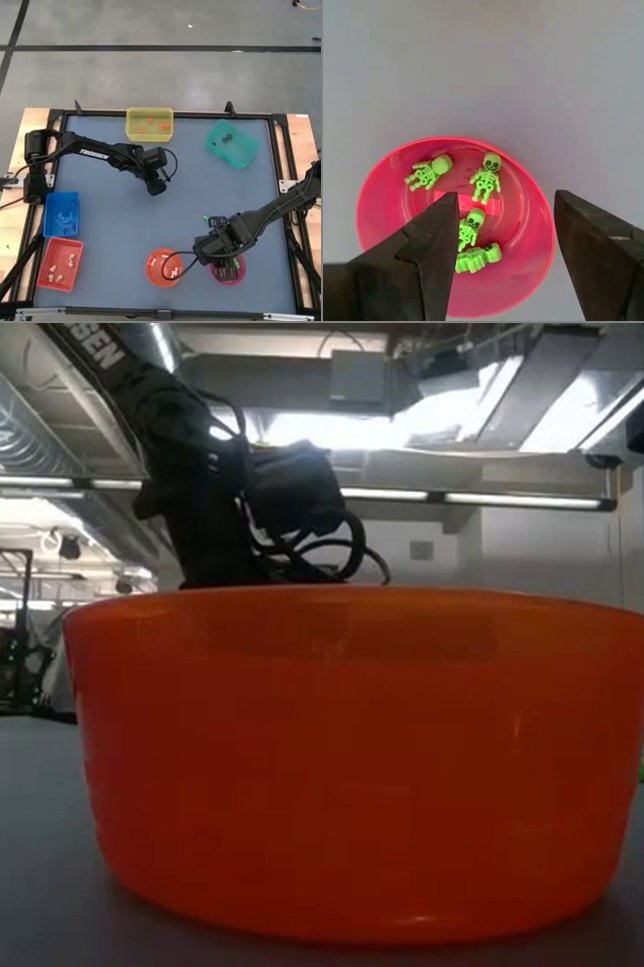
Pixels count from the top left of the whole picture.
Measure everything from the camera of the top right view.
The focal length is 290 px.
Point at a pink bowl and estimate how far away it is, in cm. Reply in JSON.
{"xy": [385, 191], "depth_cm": 19.1}
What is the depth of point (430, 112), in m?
0.20
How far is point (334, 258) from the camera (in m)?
0.24
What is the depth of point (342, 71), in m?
0.20
